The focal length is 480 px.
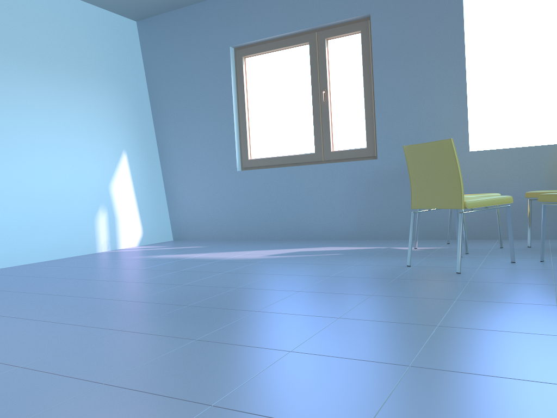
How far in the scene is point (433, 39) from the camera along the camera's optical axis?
395 cm

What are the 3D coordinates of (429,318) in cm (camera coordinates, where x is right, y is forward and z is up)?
(53, 170, -39)

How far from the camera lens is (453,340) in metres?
1.44

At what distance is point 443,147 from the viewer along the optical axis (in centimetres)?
252

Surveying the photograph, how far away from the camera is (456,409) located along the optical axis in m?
1.01

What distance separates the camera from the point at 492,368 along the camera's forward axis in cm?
122

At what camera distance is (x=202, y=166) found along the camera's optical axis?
5155 millimetres

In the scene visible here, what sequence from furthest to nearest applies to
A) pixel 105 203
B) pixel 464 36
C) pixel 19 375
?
pixel 105 203, pixel 464 36, pixel 19 375

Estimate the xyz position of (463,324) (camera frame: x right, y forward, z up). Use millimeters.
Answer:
(618, 1610, -384)

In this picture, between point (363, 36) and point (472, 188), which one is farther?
point (363, 36)

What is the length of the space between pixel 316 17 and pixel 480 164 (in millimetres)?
1975

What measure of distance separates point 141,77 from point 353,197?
281 centimetres

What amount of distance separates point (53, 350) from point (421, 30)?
3653 millimetres

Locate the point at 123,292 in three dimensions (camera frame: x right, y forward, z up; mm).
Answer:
(-804, 2505, -434)

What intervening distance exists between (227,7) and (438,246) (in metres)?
3.16

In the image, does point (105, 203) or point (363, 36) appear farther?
point (105, 203)

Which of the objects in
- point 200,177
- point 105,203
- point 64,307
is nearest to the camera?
point 64,307

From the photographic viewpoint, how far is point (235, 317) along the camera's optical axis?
187 centimetres

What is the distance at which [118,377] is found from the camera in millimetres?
1302

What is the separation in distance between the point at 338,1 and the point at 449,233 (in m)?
2.28

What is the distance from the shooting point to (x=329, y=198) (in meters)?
4.48

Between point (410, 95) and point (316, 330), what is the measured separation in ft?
9.73

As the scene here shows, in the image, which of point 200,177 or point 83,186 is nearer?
point 83,186
